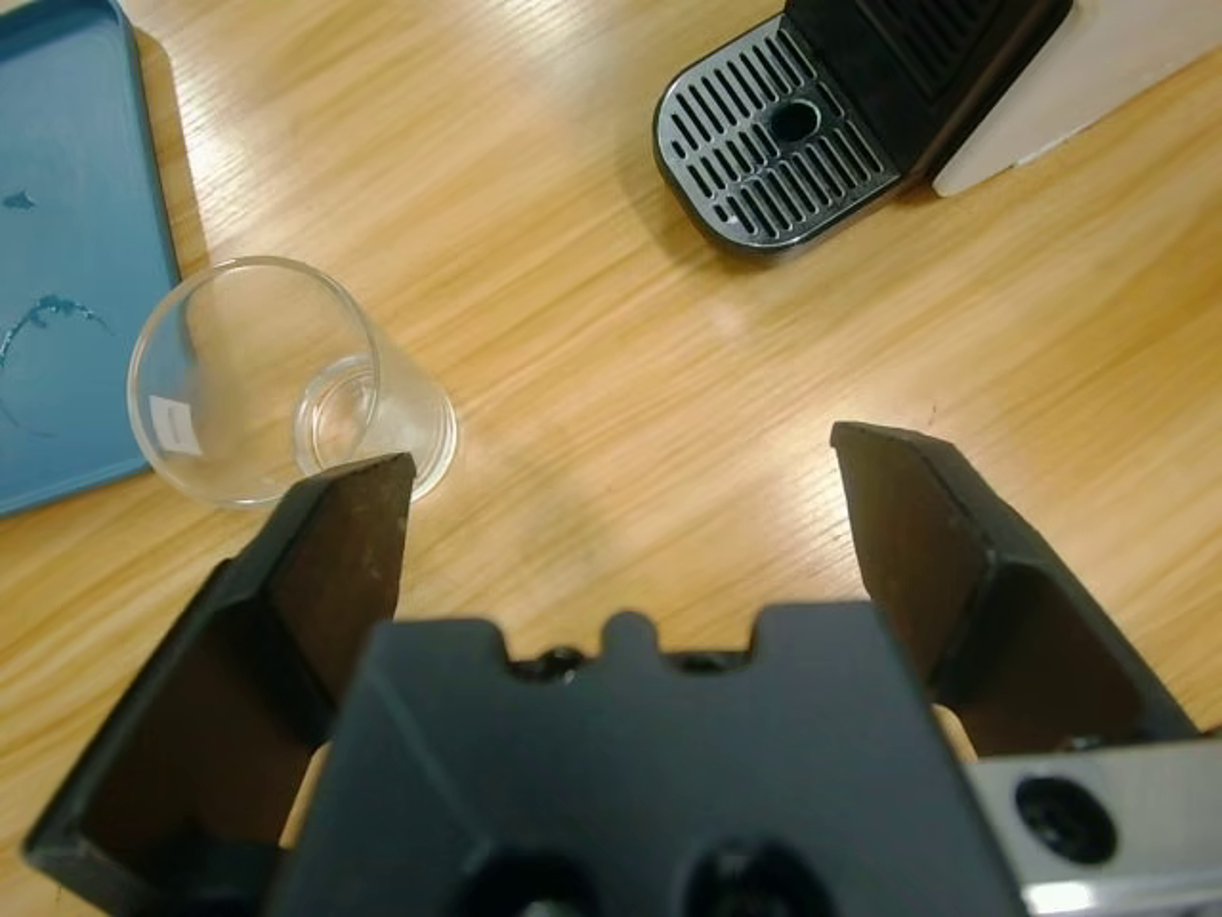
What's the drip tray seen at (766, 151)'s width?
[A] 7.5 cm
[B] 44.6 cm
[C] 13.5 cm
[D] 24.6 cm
A
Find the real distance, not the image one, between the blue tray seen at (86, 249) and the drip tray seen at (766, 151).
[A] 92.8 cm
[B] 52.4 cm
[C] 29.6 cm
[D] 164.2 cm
C
